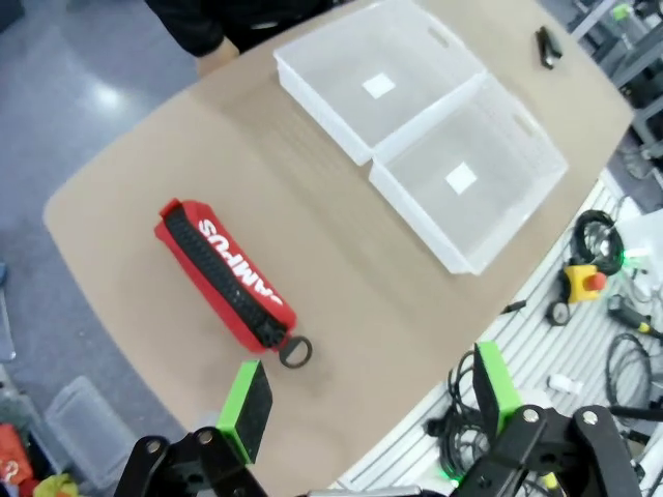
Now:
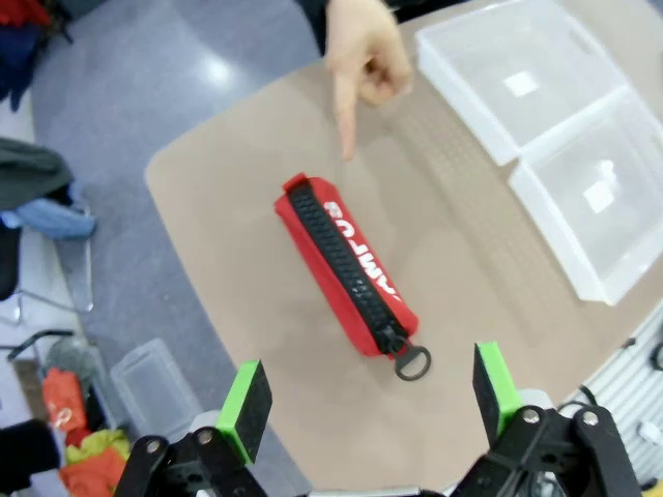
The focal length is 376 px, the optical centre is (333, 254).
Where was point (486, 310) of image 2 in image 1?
[361, 297]
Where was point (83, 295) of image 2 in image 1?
[5, 345]
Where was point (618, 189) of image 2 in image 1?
[482, 169]
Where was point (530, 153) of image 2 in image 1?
[383, 152]
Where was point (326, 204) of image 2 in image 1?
[201, 223]
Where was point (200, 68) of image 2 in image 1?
[89, 100]
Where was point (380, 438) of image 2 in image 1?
[287, 427]
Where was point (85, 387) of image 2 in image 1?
[24, 436]
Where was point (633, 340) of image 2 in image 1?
[523, 302]
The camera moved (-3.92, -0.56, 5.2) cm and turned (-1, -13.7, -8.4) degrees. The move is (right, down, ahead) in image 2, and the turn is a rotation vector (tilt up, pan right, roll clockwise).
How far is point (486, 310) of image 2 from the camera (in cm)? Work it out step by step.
In image 1: (361, 297)
Lens distortion: too large to triangulate
Estimated depth ≈ 44.0 cm
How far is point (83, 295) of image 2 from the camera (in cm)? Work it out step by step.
In image 1: (5, 345)
Lens distortion: too large to triangulate
Estimated depth ≈ 144.1 cm
